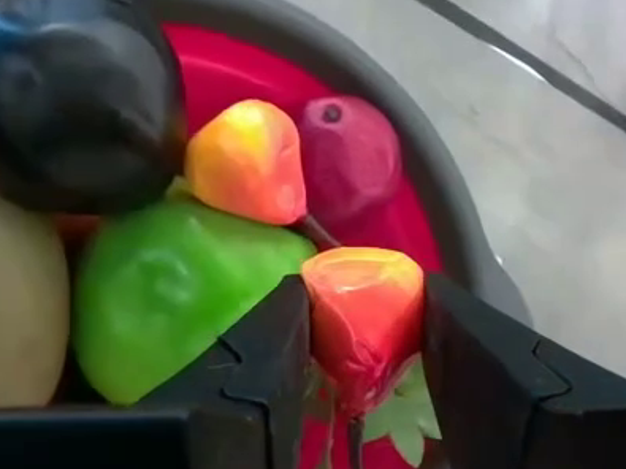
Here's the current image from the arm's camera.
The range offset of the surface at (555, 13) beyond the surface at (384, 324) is 1767 mm.
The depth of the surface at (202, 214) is 142 mm.
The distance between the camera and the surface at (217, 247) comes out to 141 mm.
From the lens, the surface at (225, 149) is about 131 mm away.
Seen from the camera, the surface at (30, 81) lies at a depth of 117 mm.
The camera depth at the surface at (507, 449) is 66 mm.
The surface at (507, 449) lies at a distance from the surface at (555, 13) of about 2178 mm.
